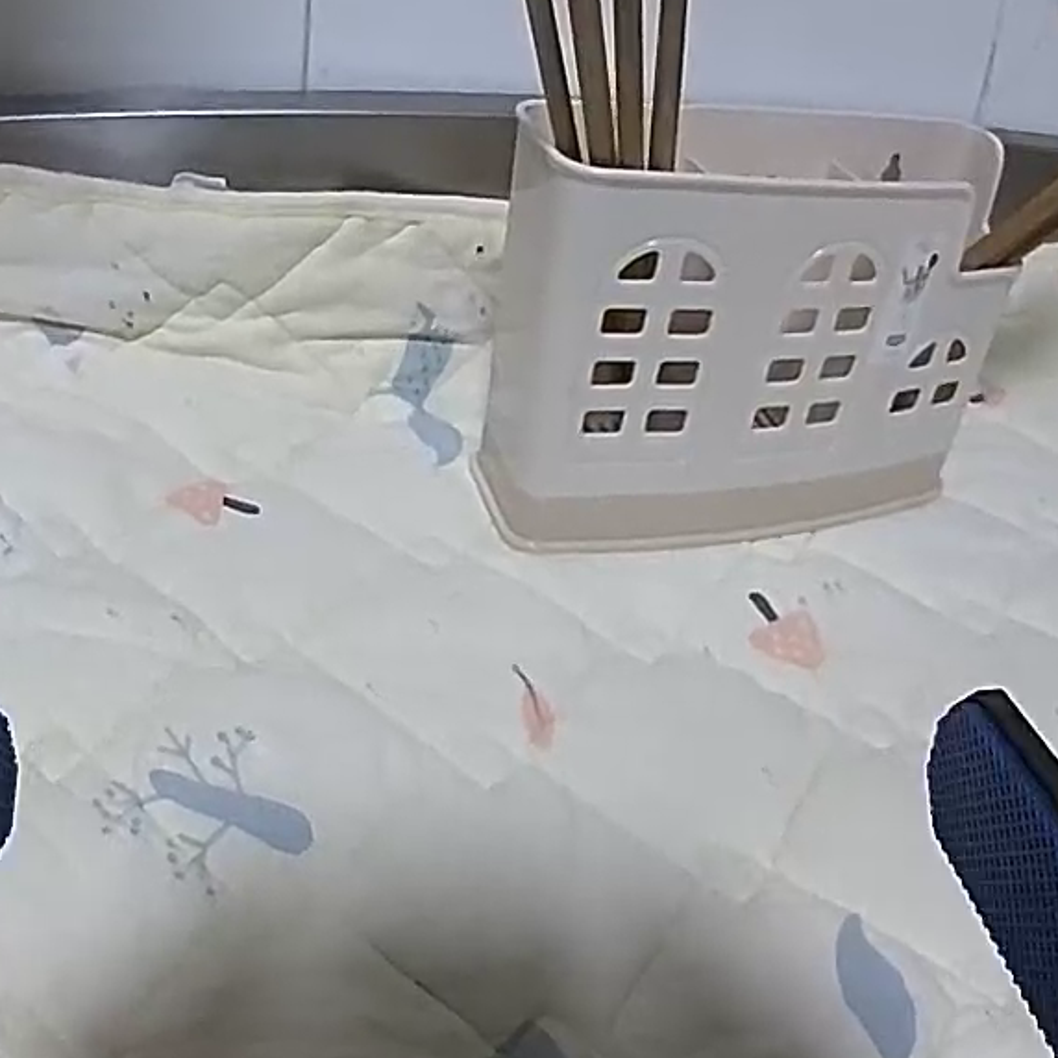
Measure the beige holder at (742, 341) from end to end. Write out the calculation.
Physical size ≈ 15.6 cm
Edge pixels: (736, 540), (757, 113)
Size in the image = sqrt((757 - 736)^2 + (540 - 113)^2) = 428 px
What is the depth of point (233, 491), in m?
0.404
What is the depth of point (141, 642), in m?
0.336
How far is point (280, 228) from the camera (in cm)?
43.2
